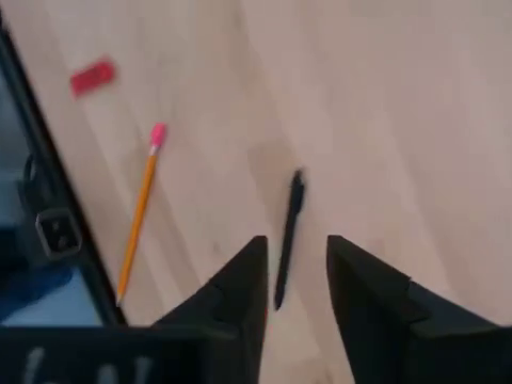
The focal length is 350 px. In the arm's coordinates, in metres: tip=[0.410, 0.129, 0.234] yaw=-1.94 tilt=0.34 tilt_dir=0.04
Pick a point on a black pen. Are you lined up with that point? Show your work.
Black pen: at (299, 181)
Where the gripper would land: (309, 198)
Offset right in the picture ≈ -0.010 m
Offset up in the picture ≈ 0.018 m
Picture right, in the arm's axes = (cos(yaw), sin(yaw)) = (cos(-1.94), sin(-1.94)) = (-0.361, -0.933)
Picture up, in the arm's axes = (-sin(yaw), cos(yaw)) = (0.933, -0.361)
Move = offset right * picture right + offset up * picture up = -0.010 * (-0.361, -0.933) + 0.018 * (0.933, -0.361) = (0.020, 0.003) m
Target = tip + move = (0.410, 0.129) + (0.020, 0.003) = (0.430, 0.132) m
Distance to move = sqrt(0.020^2 + 0.003^2) = 0.02022 m
Lined up (within 0.02 m)? 0.02022 >= 0.02, so no
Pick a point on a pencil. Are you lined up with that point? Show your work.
Pencil: at (159, 129)
Where the gripper would land: (309, 198)
Offset right in the picture ≈ -0.152 m
Offset up in the picture ≈ 0.071 m
Picture right, in the arm's axes = (cos(yaw), sin(yaw)) = (cos(-1.94), sin(-1.94)) = (-0.361, -0.933)
Picture up, in the arm's axes = (-sin(yaw), cos(yaw)) = (0.933, -0.361)
Move = offset right * picture right + offset up * picture up = -0.152 * (-0.361, -0.933) + 0.071 * (0.933, -0.361) = (0.121, 0.116) m
Target = tip + move = (0.410, 0.129) + (0.121, 0.116) = (0.531, 0.245) m
Distance to move = sqrt(0.121^2 + 0.116^2) = 0.168 m
Lined up (within 0.02 m)? 0.168 >= 0.02, so no
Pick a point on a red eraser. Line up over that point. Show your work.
Red eraser: at (97, 75)
Where the gripper would land: (309, 198)
Offset right in the picture ≈ -0.218 m
Offset up in the picture ≈ 0.127 m
Picture right, in the arm's axes = (cos(yaw), sin(yaw)) = (cos(-1.94), sin(-1.94)) = (-0.361, -0.933)
Picture up, in the arm's axes = (-sin(yaw), cos(yaw)) = (0.933, -0.361)
Move = offset right * picture right + offset up * picture up = -0.218 * (-0.361, -0.933) + 0.127 * (0.933, -0.361) = (0.197, 0.158) m
Target = tip + move = (0.410, 0.129) + (0.197, 0.158) = (0.607, 0.287) m
Distance to move = sqrt(0.197^2 + 0.158^2) = 0.253 m
Lined up before moving (within 0.02 m)? 0.253 >= 0.02, so no
